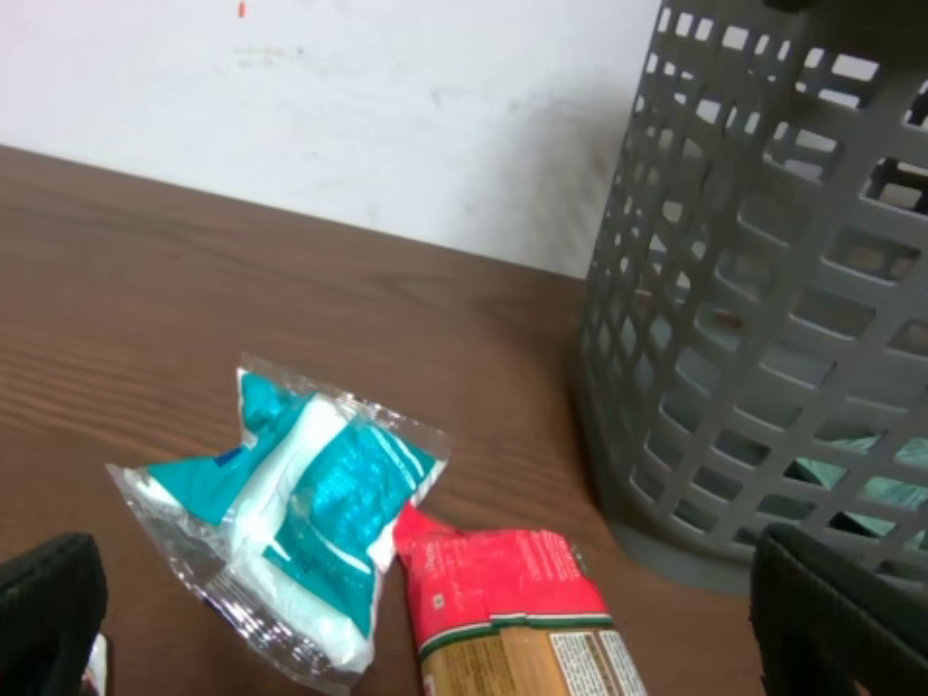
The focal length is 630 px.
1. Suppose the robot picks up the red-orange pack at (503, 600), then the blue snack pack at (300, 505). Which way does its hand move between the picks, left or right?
left
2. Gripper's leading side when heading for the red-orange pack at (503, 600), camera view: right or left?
right
